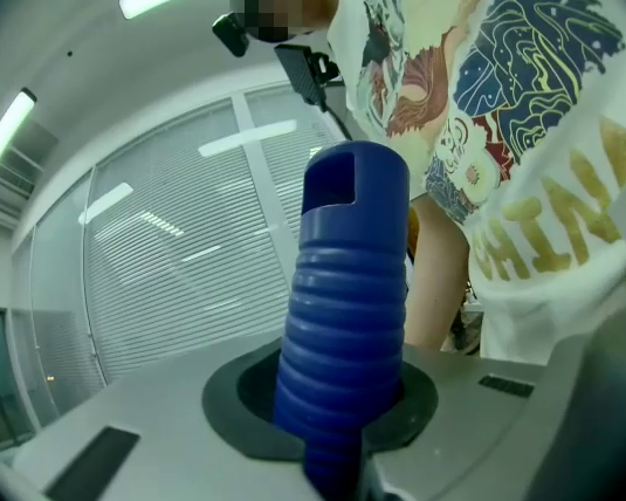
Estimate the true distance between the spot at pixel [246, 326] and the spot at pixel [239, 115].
123.1 cm
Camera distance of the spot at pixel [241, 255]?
74.9 cm
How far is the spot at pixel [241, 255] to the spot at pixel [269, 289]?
19.6 cm
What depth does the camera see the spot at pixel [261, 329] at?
69.6 cm
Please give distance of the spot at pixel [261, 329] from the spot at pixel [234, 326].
11.8 cm
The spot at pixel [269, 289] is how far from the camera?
72.8 cm
